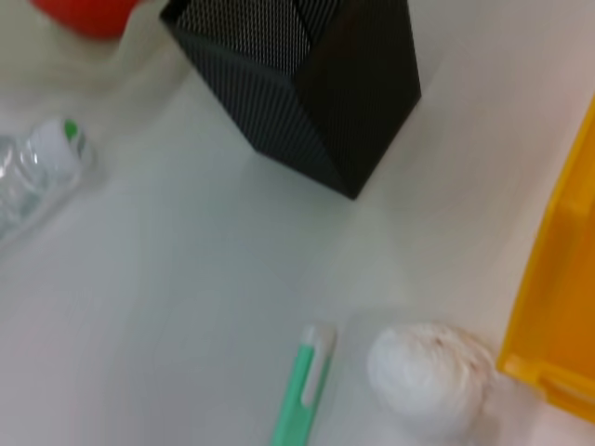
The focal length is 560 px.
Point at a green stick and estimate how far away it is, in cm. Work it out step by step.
Location: (304, 390)
Endpoints: (288, 382), (321, 391)
Size in the image = sqrt((321 - 288)^2 + (391 - 382)^2) = 34 px
Real size: about 1.6 cm
Distance from the camera = focal length * real size / size in the image = 560 * 1.6 / 34 = 26.4 cm
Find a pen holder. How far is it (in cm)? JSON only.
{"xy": [308, 85], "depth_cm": 21.2}
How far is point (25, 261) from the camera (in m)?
0.348
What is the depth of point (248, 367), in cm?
28.1
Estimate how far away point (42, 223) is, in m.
0.355
